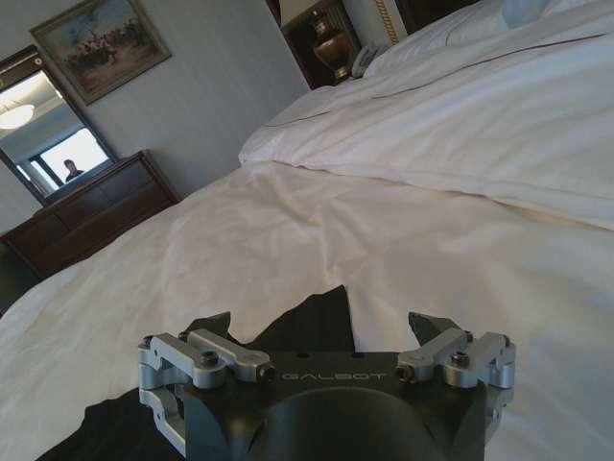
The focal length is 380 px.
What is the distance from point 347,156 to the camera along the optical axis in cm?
63.5

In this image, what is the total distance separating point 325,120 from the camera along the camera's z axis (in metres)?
0.793

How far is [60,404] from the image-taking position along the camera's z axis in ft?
1.602

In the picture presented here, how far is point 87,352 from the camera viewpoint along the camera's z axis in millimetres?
585

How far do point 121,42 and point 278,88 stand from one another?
130.6cm

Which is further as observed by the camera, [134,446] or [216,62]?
[216,62]

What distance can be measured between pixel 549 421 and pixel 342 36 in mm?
2305

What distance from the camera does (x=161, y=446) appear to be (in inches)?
12.46

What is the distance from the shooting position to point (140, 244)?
3.549 ft

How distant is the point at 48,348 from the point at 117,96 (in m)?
2.851

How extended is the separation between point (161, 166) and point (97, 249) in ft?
2.881

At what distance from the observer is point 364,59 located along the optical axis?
1.962 metres

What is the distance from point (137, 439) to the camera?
34.1cm

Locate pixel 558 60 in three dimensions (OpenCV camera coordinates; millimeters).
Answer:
(231, -156, 336)

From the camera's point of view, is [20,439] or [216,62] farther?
[216,62]

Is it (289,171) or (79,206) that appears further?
(79,206)

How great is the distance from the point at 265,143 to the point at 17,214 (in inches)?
110.85

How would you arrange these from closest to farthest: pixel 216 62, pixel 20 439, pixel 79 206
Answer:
pixel 20 439
pixel 79 206
pixel 216 62

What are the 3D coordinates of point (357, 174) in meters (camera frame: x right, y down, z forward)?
(0.093, -0.100, 0.639)

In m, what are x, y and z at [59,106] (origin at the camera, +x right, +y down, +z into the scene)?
(-1.878, -0.985, 2.889)

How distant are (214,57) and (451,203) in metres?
3.237

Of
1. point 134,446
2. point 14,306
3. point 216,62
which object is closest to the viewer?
point 134,446

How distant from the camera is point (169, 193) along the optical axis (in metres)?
2.886
